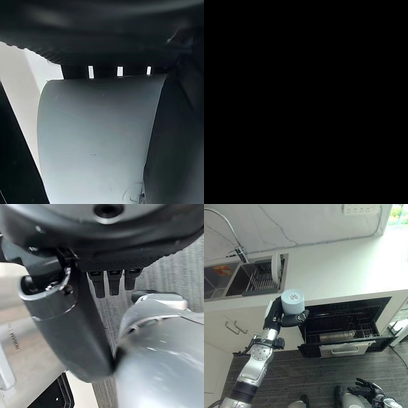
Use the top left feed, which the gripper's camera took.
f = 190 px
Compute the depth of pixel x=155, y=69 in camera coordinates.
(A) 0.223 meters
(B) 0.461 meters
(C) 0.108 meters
(C) 0.108 meters
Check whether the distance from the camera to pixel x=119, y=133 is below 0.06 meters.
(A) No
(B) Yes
(A) No
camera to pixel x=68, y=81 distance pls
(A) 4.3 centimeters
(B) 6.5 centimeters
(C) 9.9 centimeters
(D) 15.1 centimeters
(C) 9.9 centimeters
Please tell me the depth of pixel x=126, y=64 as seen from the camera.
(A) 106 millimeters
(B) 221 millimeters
(A) 106 millimeters
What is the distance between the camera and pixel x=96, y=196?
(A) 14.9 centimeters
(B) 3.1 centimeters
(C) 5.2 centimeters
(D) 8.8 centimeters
(D) 8.8 centimeters
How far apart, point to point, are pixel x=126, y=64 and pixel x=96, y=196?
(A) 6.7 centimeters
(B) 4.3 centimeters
(A) 6.7 centimeters
